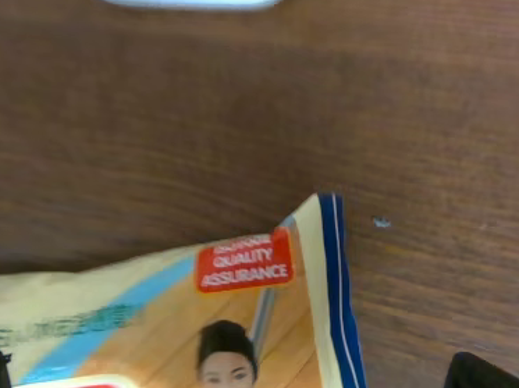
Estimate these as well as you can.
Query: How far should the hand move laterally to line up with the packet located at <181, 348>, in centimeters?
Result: 1.2 cm left
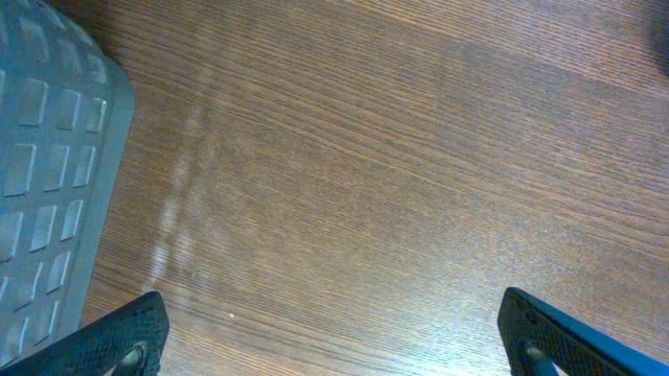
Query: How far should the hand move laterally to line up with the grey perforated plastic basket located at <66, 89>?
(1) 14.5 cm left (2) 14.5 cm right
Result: (1)
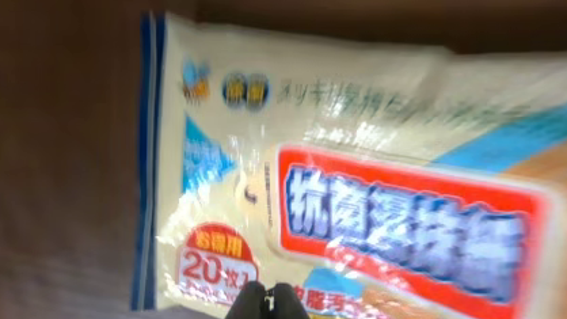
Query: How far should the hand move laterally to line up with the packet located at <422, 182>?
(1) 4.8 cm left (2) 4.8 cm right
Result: (2)
